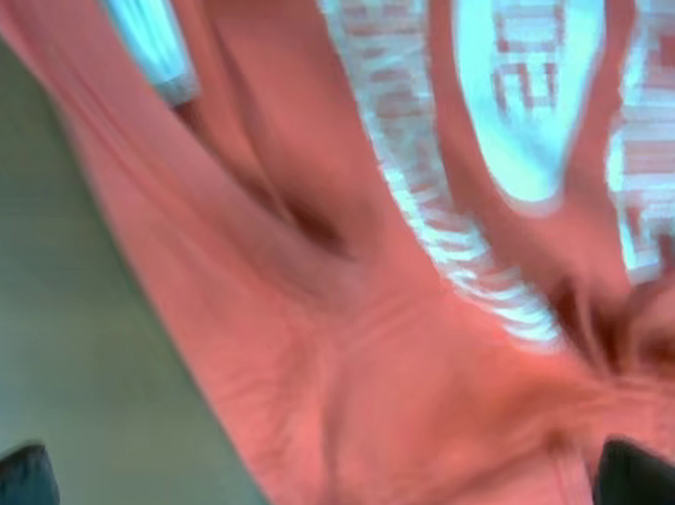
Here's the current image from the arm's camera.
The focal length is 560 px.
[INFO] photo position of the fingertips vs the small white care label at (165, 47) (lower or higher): lower
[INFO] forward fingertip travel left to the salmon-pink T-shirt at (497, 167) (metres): 0.14
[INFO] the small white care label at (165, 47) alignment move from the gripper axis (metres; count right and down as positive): -0.05, -0.06
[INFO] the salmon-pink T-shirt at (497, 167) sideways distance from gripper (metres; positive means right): 0.07
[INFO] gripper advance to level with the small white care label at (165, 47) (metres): 0.11
